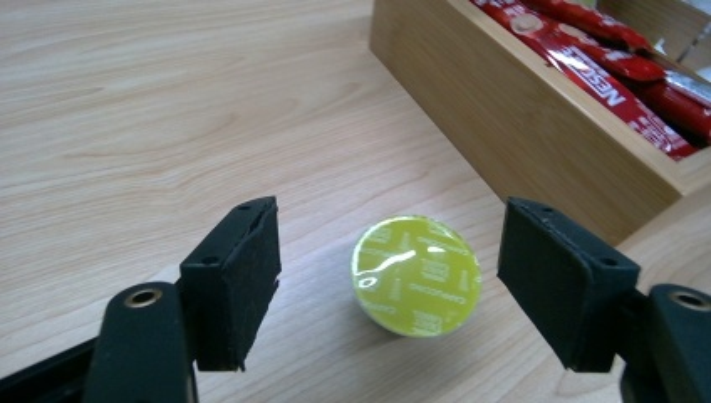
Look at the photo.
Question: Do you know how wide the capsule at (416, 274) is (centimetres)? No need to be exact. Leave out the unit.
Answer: 5

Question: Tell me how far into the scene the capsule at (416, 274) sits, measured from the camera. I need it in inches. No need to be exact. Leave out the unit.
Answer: 6

